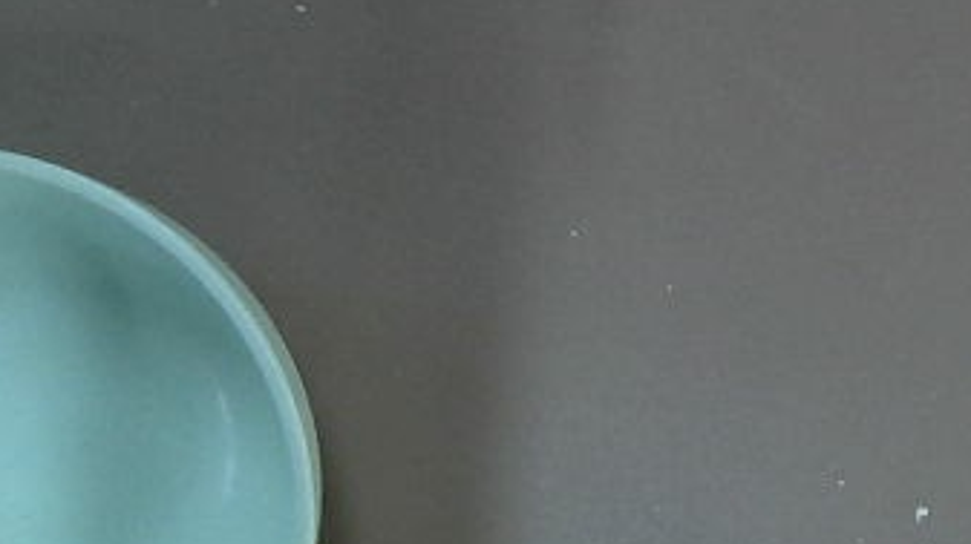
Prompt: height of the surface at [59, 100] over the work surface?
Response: 0 mm.

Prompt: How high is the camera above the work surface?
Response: 291 mm.

